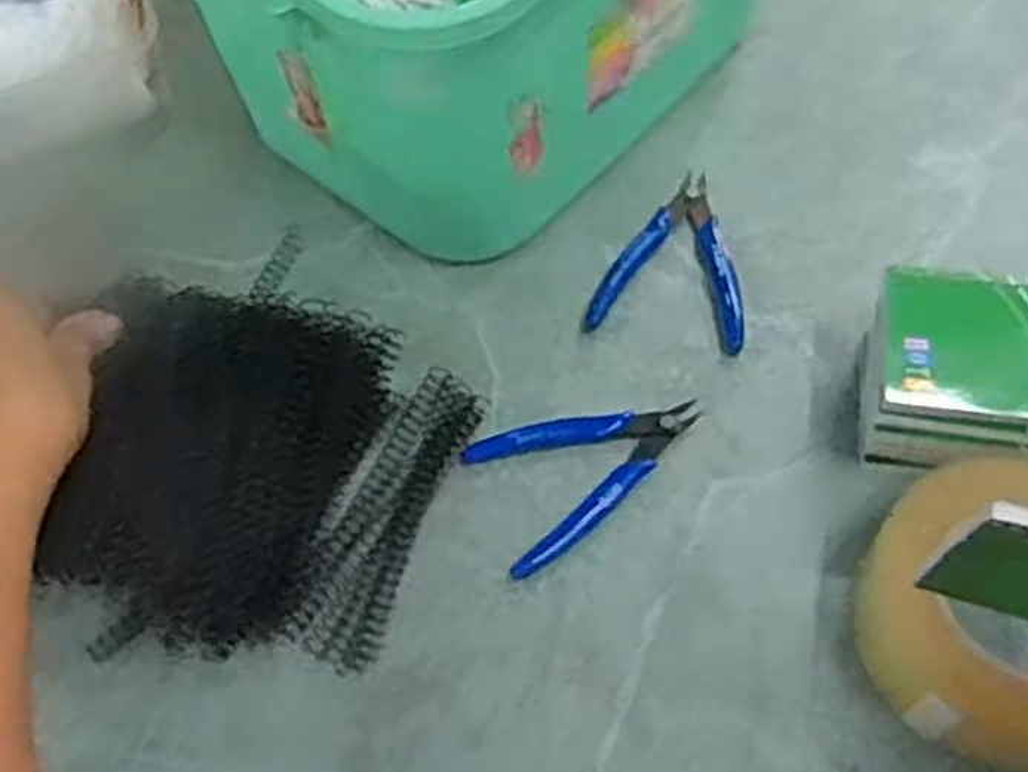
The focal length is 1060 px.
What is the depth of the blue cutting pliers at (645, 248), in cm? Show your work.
Edges: (702, 176), (584, 333)
Physical size parallel to the image plane ≈ 11.2 cm
Size in pixels = √((702 - 584)² + (333 - 176)²) = 196 px
Distance from the camera = focal length × physical size / size in pixels = 1060 × 11.2 / 196 = 60.6 cm
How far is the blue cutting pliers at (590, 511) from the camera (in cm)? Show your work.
Edges: (511, 578), (693, 401)
Physical size parallel to the image plane ≈ 12.9 cm
Size in pixels = √((693 - 511)² + (578 - 401)²) = 254 px
Distance from the camera = focal length × physical size / size in pixels = 1060 × 12.9 / 254 = 53.8 cm
